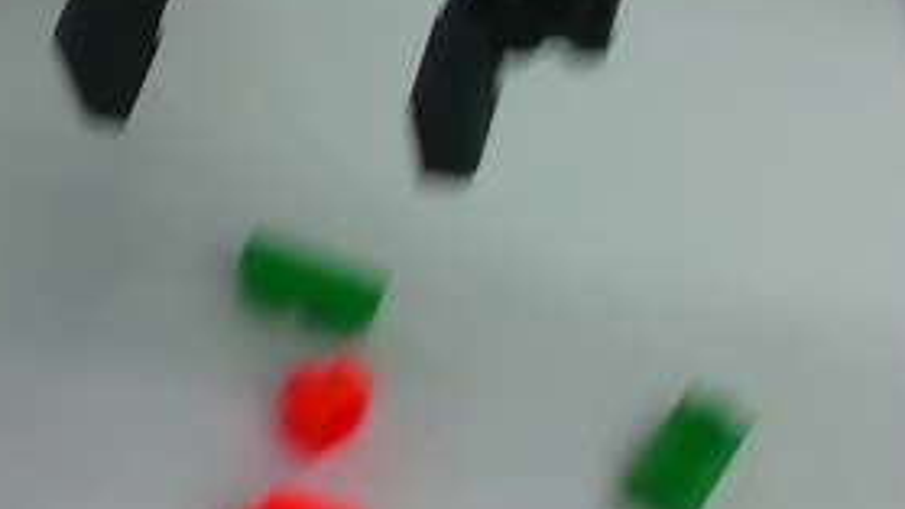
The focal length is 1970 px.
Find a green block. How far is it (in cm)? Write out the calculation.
Pixel: (692, 449)
Edge pixels: (652, 438), (717, 481)
Apparent size = sqrt((717 - 652)**2 + (481 - 438)**2) = 78 px
Actual size ~ 1.5 cm
Depth = focal length * actual size / apparent size = 1970 * 1.5 / 78 = 37.9 cm
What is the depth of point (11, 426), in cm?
39.7
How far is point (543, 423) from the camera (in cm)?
42.5
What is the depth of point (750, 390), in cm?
44.5
